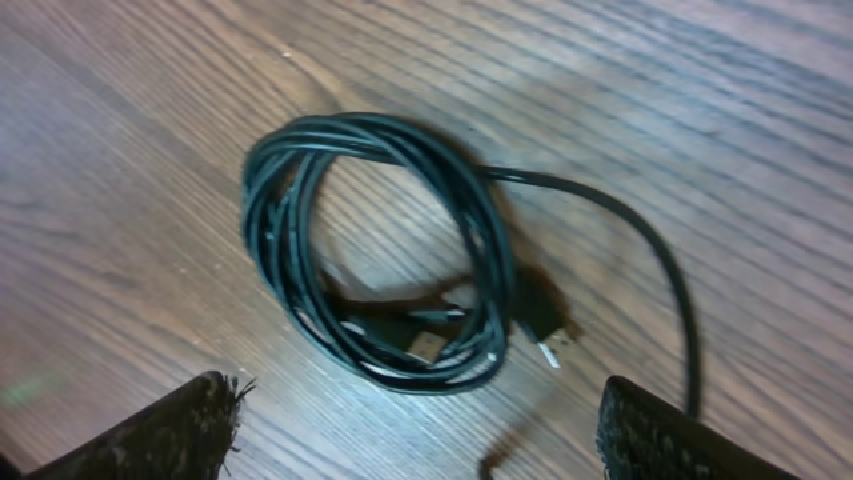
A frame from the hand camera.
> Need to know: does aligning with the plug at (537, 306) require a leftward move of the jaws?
No
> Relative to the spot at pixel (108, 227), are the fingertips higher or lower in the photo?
Lower
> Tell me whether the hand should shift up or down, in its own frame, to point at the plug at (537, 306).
Down
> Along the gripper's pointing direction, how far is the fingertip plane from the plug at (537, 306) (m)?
0.081 m
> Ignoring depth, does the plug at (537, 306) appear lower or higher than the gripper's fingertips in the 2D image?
Higher
